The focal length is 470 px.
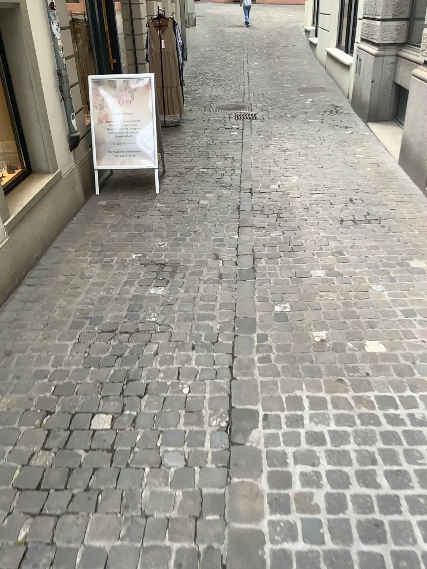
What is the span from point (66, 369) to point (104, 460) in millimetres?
643

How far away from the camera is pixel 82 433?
2006 mm

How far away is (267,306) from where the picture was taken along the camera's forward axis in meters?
2.85

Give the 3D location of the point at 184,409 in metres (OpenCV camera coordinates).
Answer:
(-0.12, 0.58, 2.11)

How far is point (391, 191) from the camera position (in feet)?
15.2

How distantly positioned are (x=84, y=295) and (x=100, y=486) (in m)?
1.47

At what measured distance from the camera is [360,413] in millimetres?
2035

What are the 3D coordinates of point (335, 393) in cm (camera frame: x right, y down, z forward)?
(56, 52, 215)

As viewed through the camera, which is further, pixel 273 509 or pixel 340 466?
pixel 340 466

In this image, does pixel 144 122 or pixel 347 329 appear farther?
pixel 144 122

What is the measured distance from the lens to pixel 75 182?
4.53m

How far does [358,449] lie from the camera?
1.87 metres

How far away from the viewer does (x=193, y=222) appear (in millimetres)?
4043

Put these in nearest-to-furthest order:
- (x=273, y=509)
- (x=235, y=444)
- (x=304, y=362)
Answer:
1. (x=273, y=509)
2. (x=235, y=444)
3. (x=304, y=362)

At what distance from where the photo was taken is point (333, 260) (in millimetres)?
3346

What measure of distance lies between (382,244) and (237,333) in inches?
61.4

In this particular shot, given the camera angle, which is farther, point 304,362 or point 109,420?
point 304,362

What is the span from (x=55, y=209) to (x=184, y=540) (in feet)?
9.69

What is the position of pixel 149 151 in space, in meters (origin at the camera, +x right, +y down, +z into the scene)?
(-0.64, -1.28, 4.76)

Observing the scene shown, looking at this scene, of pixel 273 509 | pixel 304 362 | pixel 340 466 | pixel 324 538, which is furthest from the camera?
pixel 304 362

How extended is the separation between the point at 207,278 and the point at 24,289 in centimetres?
119

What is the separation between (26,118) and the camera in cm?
373

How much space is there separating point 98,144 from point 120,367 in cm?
312
